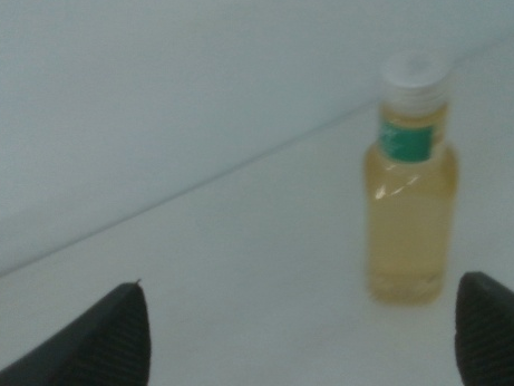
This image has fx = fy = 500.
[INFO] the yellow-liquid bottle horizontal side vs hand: right
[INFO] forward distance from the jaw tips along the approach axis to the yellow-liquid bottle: 20.1 centimetres
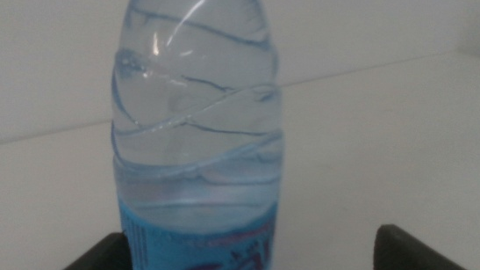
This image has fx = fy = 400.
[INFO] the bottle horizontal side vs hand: left
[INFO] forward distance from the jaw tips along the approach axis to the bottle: 16.7 centimetres
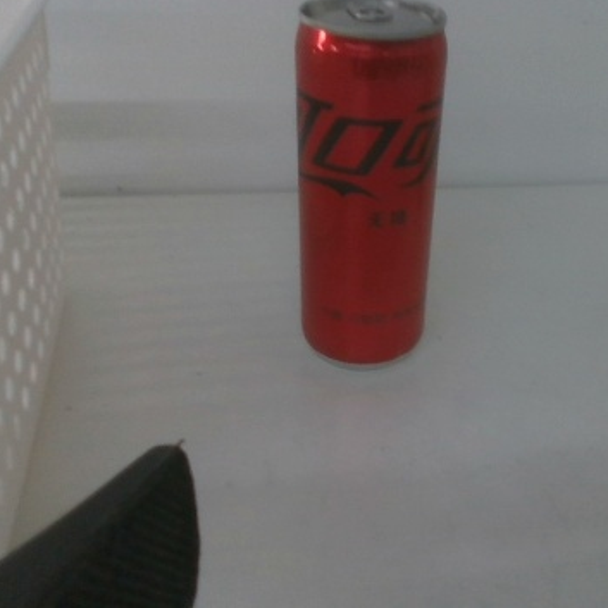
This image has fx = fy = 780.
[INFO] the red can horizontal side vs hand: left
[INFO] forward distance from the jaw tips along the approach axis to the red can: 18.3 centimetres
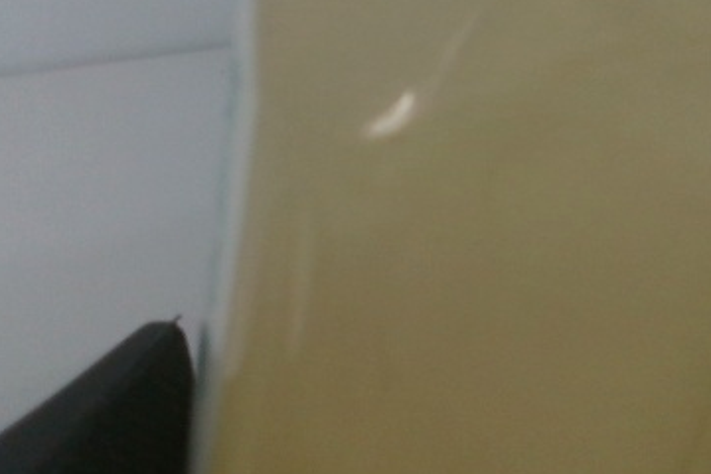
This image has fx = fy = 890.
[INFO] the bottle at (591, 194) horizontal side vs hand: right
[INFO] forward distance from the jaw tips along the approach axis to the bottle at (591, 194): 15.2 centimetres
